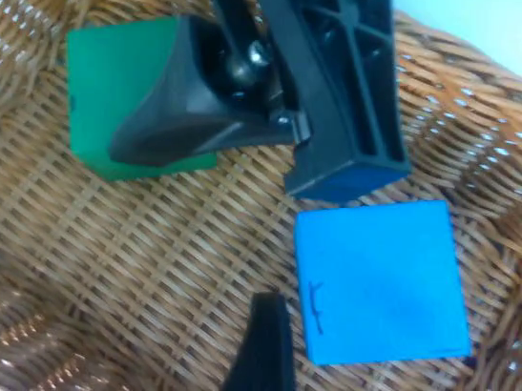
Input: Give me the range from the camera to the blue cube located at (380, 280).
A) 7.5 inches B) 3.8 inches C) 14.7 inches
Output: A) 7.5 inches
Input: width of the blue cube located at (380, 280)?
A) 3.1 inches B) 2.0 inches
Output: B) 2.0 inches
Input: Report the depth value at the green cube located at (116, 91).
A) 4.7 inches B) 1.5 inches C) 2.6 inches D) 8.5 inches
Output: D) 8.5 inches
